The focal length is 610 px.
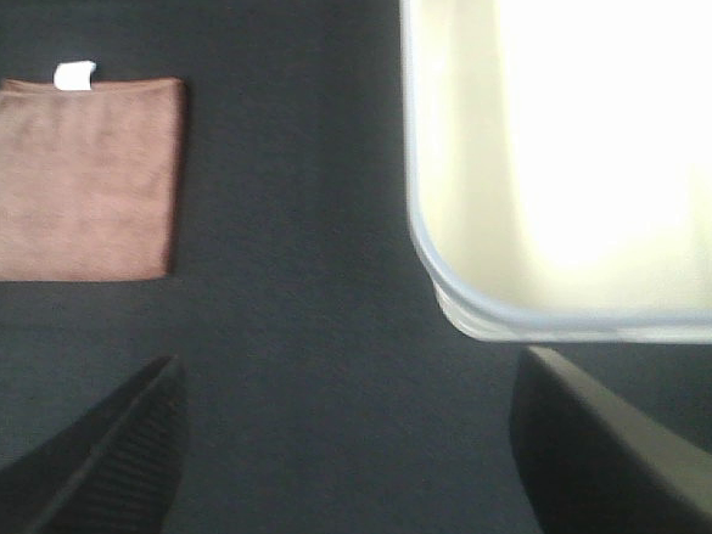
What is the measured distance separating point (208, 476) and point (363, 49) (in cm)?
34.9

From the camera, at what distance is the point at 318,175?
0.475 meters

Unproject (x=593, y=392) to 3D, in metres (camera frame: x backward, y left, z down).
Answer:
(-0.100, -0.038, 0.020)

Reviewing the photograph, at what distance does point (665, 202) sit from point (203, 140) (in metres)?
0.354

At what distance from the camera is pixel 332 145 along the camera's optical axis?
480 millimetres

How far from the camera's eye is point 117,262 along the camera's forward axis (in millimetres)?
468

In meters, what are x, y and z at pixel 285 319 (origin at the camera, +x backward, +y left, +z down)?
(-0.452, 0.052, 0.039)

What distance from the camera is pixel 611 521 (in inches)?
3.35

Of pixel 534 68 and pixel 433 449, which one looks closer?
pixel 433 449

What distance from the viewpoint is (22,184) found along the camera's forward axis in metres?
0.490

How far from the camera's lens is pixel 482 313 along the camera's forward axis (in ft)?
0.808

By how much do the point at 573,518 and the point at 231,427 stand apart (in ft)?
1.211

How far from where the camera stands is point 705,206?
1.443ft

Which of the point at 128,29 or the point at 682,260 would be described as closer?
the point at 682,260

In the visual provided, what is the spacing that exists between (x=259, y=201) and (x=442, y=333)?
17.3 centimetres

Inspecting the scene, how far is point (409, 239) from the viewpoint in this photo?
17.95 inches

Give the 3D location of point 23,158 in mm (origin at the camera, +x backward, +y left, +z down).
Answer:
(-495, 272, -89)

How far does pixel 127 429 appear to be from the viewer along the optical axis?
0.091m

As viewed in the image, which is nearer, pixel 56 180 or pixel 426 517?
pixel 426 517

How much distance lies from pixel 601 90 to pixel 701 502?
454mm

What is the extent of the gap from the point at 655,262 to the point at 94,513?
0.432 metres
